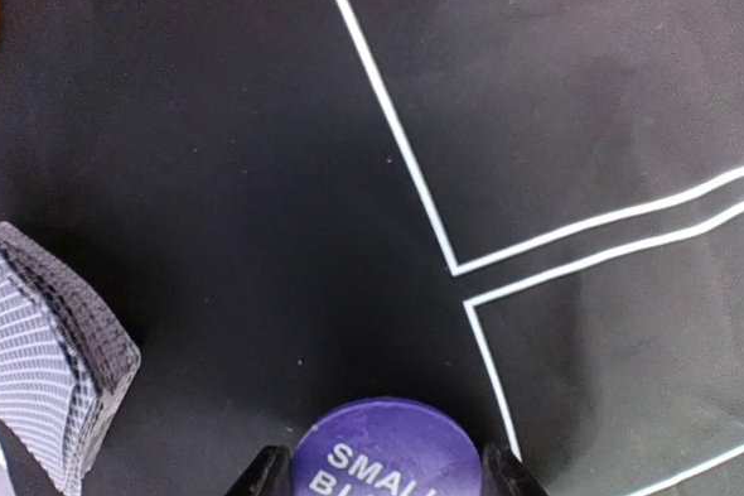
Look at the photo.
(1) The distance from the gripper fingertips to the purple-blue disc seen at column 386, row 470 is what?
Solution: 1.0 centimetres
